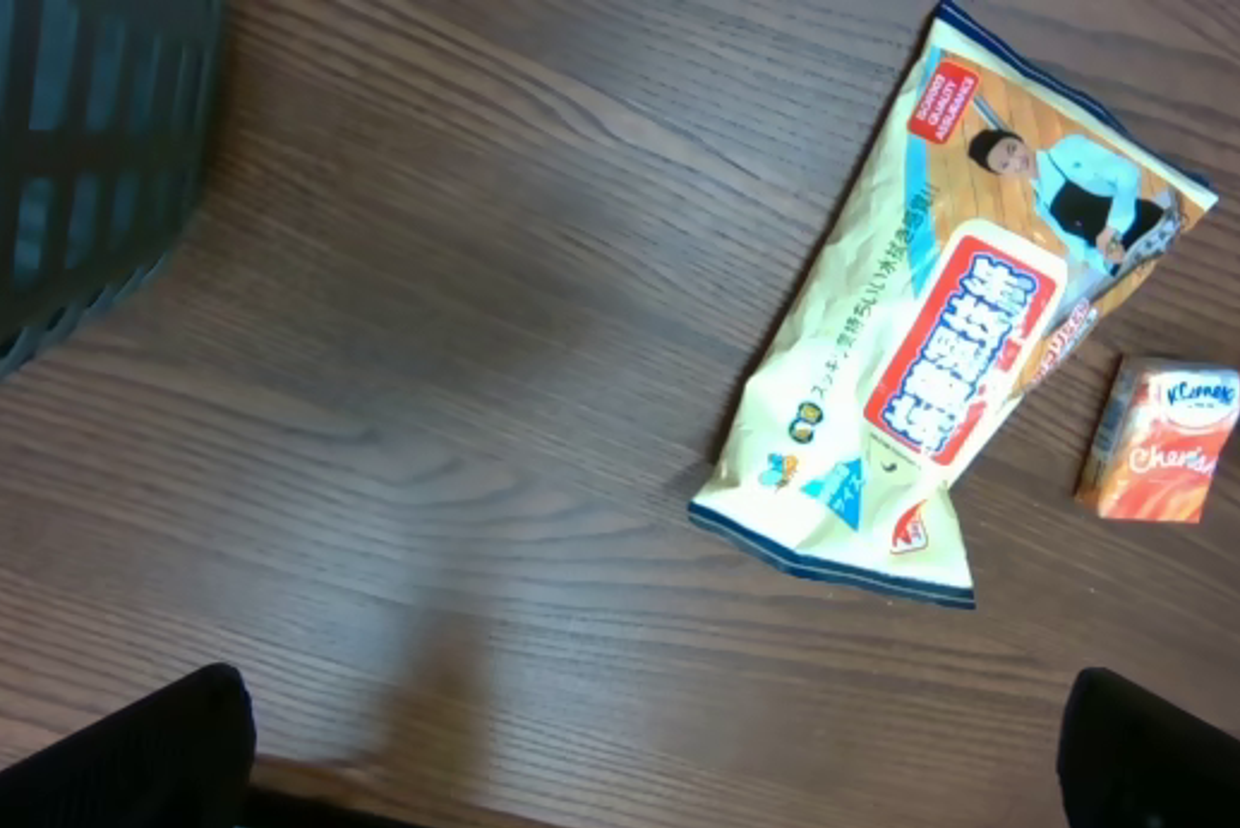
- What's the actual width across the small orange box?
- 2 inches.
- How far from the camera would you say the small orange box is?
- 14 inches.
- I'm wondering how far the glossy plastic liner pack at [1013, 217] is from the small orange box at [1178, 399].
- 5 inches.
